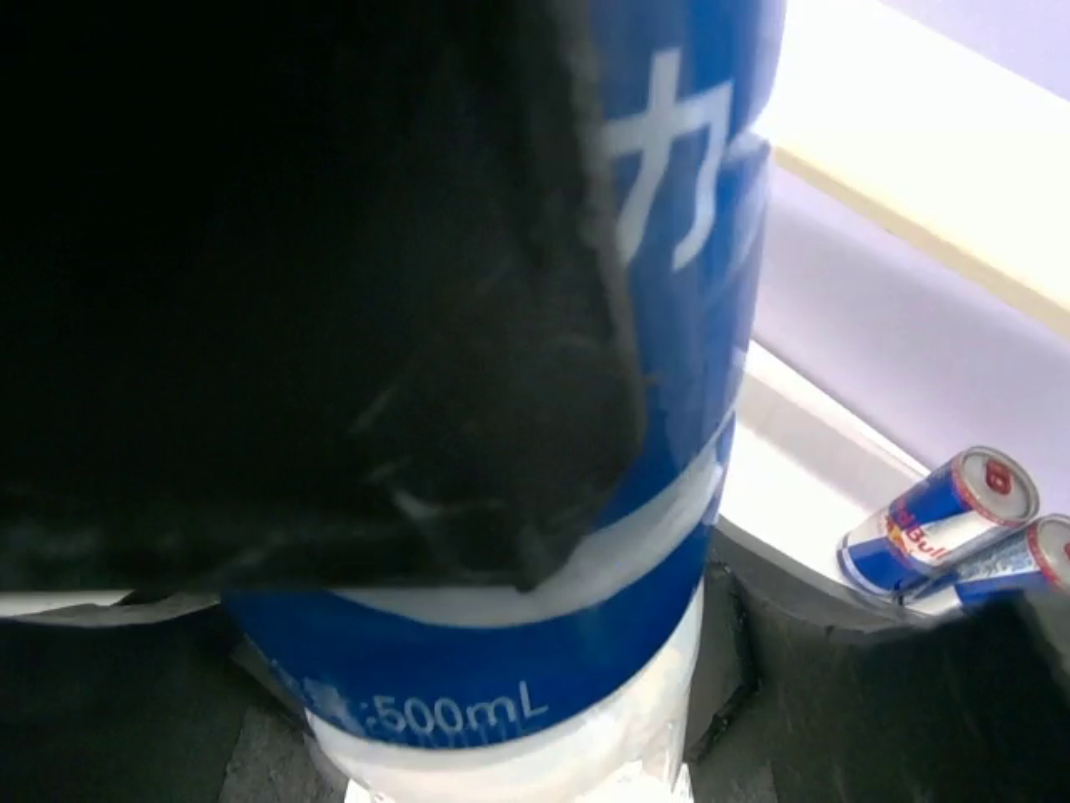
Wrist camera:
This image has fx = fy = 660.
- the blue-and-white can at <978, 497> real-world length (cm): 14
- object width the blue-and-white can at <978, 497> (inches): 2
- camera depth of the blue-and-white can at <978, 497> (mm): 386
